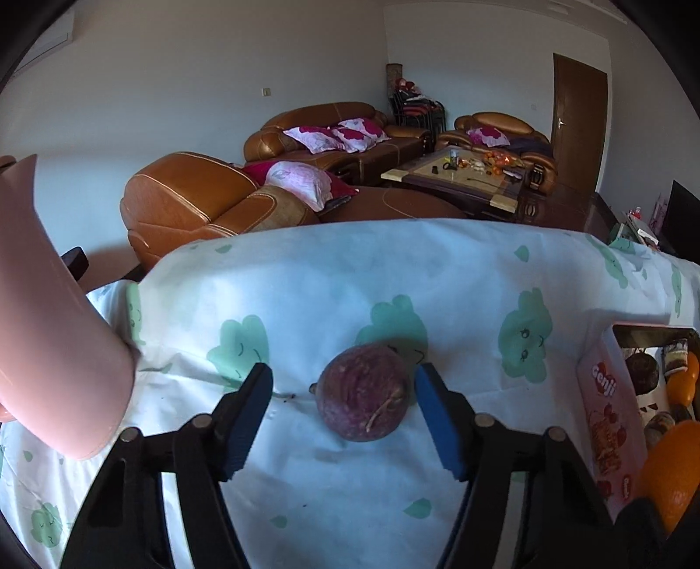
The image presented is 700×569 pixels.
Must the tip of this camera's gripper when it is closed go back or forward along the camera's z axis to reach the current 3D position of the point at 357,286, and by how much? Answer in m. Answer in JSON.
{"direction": "forward", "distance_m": 0.024}

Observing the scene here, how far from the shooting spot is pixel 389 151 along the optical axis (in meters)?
2.211

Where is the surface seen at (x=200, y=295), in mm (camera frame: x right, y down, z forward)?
(-96, -3, 164)

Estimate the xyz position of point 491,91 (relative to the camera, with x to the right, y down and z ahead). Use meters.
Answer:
(2.141, -2.973, 2.499)

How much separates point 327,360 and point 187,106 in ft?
7.746

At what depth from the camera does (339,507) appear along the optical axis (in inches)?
4.19

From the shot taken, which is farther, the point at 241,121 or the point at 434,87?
the point at 434,87

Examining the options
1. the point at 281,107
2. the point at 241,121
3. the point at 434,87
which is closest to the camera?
the point at 241,121

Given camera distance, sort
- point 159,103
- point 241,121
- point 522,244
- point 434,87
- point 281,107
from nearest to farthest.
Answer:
1. point 522,244
2. point 159,103
3. point 241,121
4. point 281,107
5. point 434,87

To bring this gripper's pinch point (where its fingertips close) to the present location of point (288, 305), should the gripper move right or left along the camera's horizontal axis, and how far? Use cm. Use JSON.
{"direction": "left", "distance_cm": 3.2}

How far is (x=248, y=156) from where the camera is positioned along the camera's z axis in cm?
203.9

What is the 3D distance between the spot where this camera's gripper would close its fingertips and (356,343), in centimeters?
2.9

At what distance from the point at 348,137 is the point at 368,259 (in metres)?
2.468

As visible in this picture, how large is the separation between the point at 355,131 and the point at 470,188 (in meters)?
1.587

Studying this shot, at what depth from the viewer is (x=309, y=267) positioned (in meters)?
0.160

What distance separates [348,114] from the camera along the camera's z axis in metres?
2.511

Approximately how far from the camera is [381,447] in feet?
0.426

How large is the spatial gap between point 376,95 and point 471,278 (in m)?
4.225

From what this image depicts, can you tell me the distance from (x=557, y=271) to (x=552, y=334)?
0.147 ft

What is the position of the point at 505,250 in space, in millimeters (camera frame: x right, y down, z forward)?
(107, -32, 149)

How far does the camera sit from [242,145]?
6.647 ft

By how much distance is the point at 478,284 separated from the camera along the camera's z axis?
14.7 cm

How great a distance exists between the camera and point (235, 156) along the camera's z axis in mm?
2027

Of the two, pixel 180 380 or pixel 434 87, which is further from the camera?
pixel 434 87

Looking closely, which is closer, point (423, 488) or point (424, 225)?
point (423, 488)

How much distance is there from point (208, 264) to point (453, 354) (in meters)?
0.177

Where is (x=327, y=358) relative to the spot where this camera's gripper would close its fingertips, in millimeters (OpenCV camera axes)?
(-9, 1, 29)
